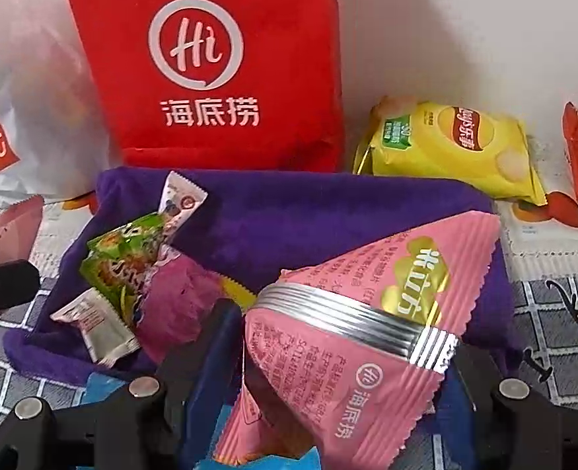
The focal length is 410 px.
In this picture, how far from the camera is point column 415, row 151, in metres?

About 0.356 metres from the camera.

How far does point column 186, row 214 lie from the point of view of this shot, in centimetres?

Roughly 35.3 centimetres.

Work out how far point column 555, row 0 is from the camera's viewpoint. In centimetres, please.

Close to 31.3 centimetres.

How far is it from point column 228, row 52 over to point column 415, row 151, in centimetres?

I get 18.8 centimetres.

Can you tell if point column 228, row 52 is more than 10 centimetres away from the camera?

yes

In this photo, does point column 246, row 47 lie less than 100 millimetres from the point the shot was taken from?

no

